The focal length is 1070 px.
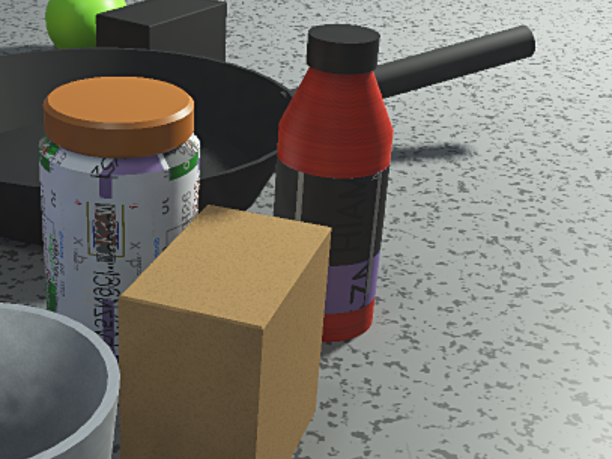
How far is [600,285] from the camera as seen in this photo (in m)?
0.56

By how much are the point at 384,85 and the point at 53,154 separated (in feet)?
0.98

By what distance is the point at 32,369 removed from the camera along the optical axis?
0.957 feet

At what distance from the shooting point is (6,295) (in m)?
0.50

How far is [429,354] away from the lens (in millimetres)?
484

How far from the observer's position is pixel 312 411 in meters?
0.43

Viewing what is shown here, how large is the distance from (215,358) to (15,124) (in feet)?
1.32

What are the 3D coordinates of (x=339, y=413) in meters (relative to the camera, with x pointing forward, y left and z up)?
(0.438, -0.013, -0.075)

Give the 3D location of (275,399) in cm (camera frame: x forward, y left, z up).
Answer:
(36.6, 1.0, -5.8)

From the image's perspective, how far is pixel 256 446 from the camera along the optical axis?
1.153 feet

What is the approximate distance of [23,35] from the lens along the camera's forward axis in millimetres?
900

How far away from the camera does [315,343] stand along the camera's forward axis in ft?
1.35
